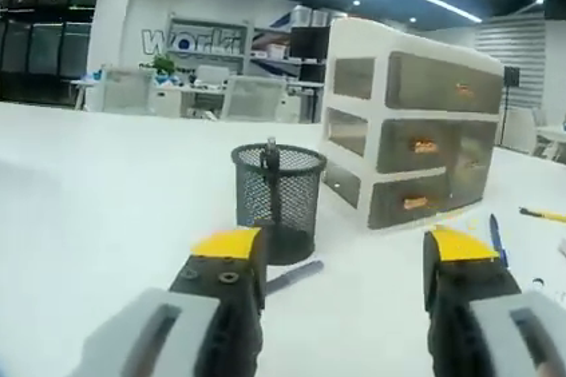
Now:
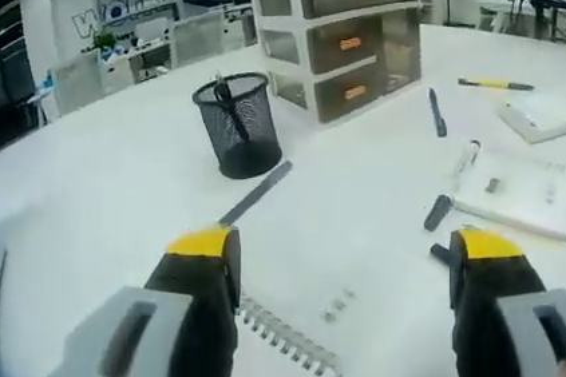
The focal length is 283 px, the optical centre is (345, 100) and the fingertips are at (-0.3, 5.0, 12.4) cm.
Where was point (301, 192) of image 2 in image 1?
[331, 297]
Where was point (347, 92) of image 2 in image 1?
[406, 201]
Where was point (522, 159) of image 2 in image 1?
out of view
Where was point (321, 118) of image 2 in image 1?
[371, 223]
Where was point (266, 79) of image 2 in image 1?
[323, 162]
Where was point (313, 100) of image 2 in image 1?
[368, 201]
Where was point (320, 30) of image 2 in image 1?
[398, 123]
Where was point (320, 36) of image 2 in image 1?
[396, 131]
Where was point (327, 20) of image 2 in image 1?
[408, 114]
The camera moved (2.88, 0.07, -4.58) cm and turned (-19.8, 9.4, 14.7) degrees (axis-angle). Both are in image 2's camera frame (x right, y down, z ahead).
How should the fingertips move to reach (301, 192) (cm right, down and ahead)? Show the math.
Same point in image 1: (331, 297)
Lens distortion: too large to triangulate
Depth ≈ 26.6 cm
Right of the camera ≈ -4.3 cm
Down from the camera ≈ 9.0 cm
Offset = (right, down, depth) − fingertips = (-4.3, 9.0, 26.6) − (-0.3, 5.0, 12.4) = (-4.0, 4.0, 14.2) cm
If I closed now, would that point be between the fingertips? no
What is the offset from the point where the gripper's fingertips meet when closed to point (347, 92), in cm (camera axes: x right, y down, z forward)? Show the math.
Same point in image 1: (406, 201)
Lens distortion: too large to triangulate
Depth ≈ 37.9 cm
Right of the camera = (x − centre x) × depth / focal length = (347 − 345) × 37.9 / 283 = 0.3 cm
Down from the camera = (y − centre y) × depth / focal length = (92 − 100) × 37.9 / 283 = -1.1 cm
Offset = (right, down, depth) − fingertips = (0.3, -1.1, 37.9) − (-0.3, 5.0, 12.4) = (0.6, -6.1, 25.5) cm
If I closed now, would that point be between the fingertips? no
